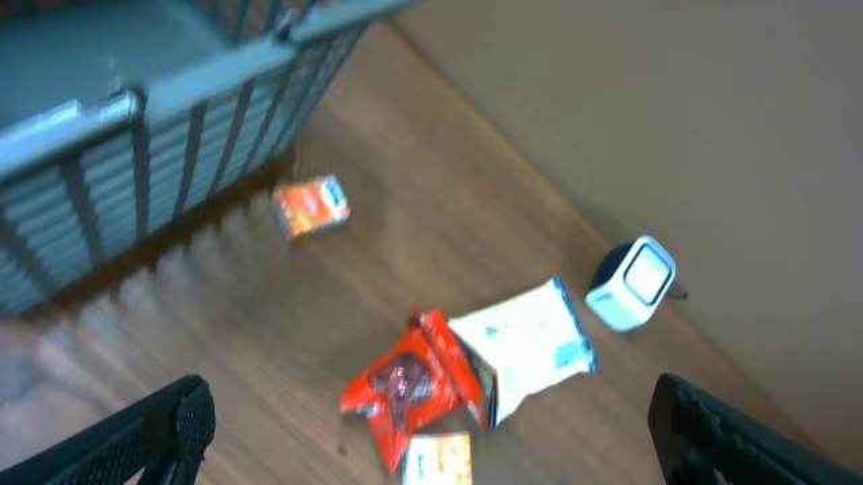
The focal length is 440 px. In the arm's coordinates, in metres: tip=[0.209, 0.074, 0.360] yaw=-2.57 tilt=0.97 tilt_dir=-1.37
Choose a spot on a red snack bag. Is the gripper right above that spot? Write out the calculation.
Red snack bag: pixel (418, 384)
Spot straight below the gripper: (237, 427)
Offset right in the picture ≈ 0.163 m
Offset up in the picture ≈ 0.044 m
Picture right, in the arm's axes = (cos(yaw), sin(yaw)) = (cos(-2.57), sin(-2.57)) = (-0.841, -0.541)
Picture up, in the arm's axes = (-sin(yaw), cos(yaw)) = (0.541, -0.841)
Move = offset right * picture right + offset up * picture up = 0.163 * (-0.841, -0.541) + 0.044 * (0.541, -0.841) = (-0.113, -0.125) m
Target = tip + move = (0.209, 0.074) + (-0.113, -0.125) = (0.096, -0.051) m
Distance to move = sqrt((-0.113)^2 + (-0.125)^2) = 0.169 m
Lined up (within 0.02 m)? 0.169 >= 0.02, so no
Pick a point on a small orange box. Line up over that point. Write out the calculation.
Small orange box: pixel (310, 202)
Spot straight below the gripper: (237, 427)
Offset right in the picture ≈ 0.034 m
Offset up in the picture ≈ 0.232 m
Picture right, in the arm's axes = (cos(yaw), sin(yaw)) = (cos(-2.57), sin(-2.57)) = (-0.841, -0.541)
Picture up, in the arm's axes = (-sin(yaw), cos(yaw)) = (0.541, -0.841)
Move = offset right * picture right + offset up * picture up = 0.034 * (-0.841, -0.541) + 0.232 * (0.541, -0.841) = (0.097, -0.214) m
Target = tip + move = (0.209, 0.074) + (0.097, -0.214) = (0.306, -0.140) m
Distance to move = sqrt(0.097^2 + (-0.214)^2) = 0.235 m
Lined up to begin with (within 0.02 m)? 0.235 >= 0.02, so no
